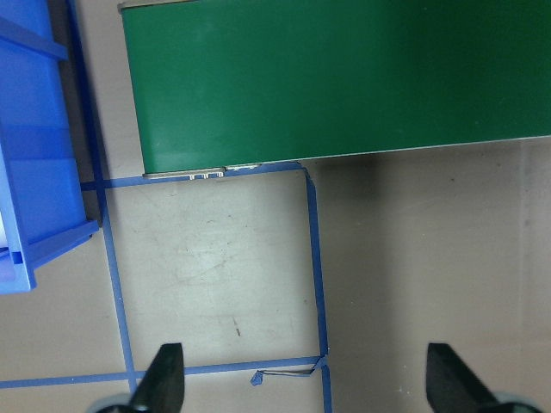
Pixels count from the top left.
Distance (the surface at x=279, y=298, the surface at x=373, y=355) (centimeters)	13.5
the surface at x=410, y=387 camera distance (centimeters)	49.0
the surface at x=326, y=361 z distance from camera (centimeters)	48.5
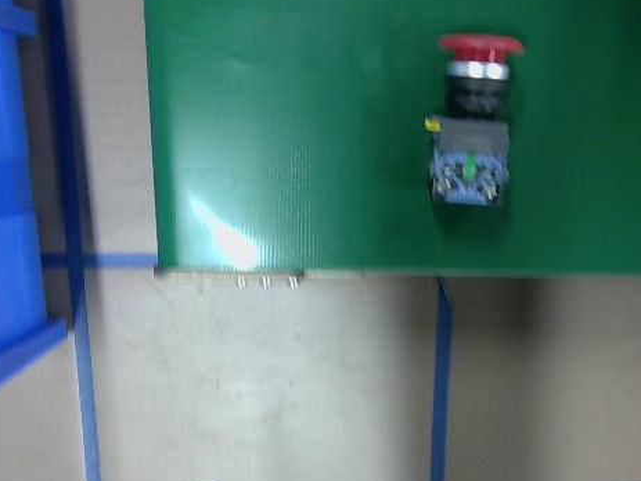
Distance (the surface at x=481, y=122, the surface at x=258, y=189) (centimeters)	11.7
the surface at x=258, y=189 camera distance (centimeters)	33.7
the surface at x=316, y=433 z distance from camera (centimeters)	43.1
